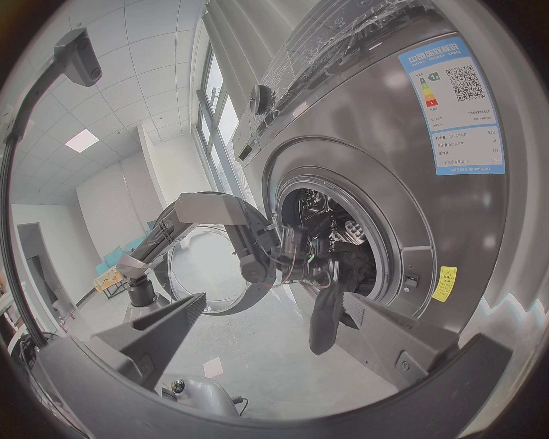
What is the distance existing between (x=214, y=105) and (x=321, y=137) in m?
2.71

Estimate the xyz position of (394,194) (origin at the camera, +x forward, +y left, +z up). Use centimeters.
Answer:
(13.4, -13.1, 2.7)

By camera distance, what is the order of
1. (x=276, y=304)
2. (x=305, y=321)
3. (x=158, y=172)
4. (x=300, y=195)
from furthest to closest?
1. (x=158, y=172)
2. (x=276, y=304)
3. (x=305, y=321)
4. (x=300, y=195)

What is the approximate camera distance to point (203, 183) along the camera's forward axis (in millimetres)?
3443

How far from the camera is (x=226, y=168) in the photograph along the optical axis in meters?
2.56

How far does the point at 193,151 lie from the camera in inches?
130.23

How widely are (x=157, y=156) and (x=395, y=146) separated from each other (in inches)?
173.80

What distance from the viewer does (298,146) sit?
9.12 inches

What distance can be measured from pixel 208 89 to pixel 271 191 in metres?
2.86

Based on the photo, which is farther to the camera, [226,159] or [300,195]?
[226,159]

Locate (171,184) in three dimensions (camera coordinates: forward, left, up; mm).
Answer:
(3106, 2497, 843)

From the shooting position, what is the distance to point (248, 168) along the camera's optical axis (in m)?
0.45

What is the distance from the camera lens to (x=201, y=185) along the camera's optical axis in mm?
3427

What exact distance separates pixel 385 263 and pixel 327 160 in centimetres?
17.1

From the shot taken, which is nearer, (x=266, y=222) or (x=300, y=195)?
(x=300, y=195)

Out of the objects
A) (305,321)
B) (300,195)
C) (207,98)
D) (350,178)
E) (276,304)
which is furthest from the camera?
(207,98)

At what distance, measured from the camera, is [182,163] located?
10.542 ft

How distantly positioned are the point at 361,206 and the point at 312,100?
156 mm

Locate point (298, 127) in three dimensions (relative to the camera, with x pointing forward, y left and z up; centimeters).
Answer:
(20.4, -3.7, 14.0)

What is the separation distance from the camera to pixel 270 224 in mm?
488

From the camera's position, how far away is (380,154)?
0.13 m

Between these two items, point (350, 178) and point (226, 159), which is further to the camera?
point (226, 159)

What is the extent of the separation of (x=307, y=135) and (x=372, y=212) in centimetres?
14.3
